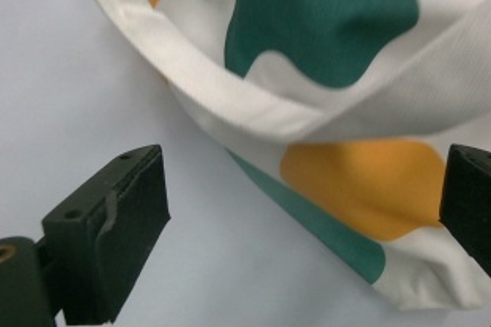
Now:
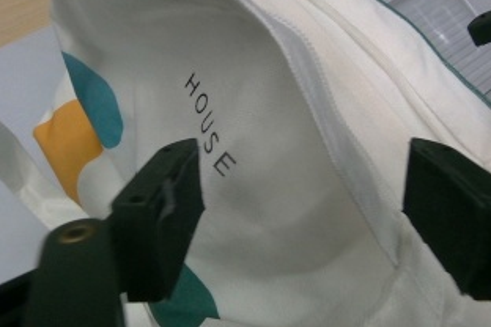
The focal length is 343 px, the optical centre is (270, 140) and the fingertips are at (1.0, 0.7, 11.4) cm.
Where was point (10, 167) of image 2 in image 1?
out of view
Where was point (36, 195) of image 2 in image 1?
out of view
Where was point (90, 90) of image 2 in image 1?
out of view
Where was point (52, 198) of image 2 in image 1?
[132, 4]
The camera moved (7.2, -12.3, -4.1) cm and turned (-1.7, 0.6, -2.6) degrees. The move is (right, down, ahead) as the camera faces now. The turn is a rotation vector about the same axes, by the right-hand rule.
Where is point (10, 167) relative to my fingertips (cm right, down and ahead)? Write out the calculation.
In image 1: out of view, so can't triangulate
Estimated depth ≈ 21.4 cm
Right of the camera ≈ -16.5 cm
Down from the camera ≈ 1.7 cm
From the fingertips = (right, down, depth) − fingertips = (-16.5, 1.7, 21.4) − (1.0, 0.7, 11.4) = (-17.5, 1.0, 10.0) cm
If I closed now, would that point be between the fingertips? no
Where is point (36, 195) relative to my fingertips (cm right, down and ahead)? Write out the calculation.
In image 1: out of view, so can't triangulate
Estimated depth ≈ 23.3 cm
Right of the camera ≈ -16.1 cm
Down from the camera ≈ 3.8 cm
From the fingertips = (right, down, depth) − fingertips = (-16.1, 3.8, 23.3) − (1.0, 0.7, 11.4) = (-17.1, 3.1, 11.9) cm
If I closed now, would that point be between the fingertips? no
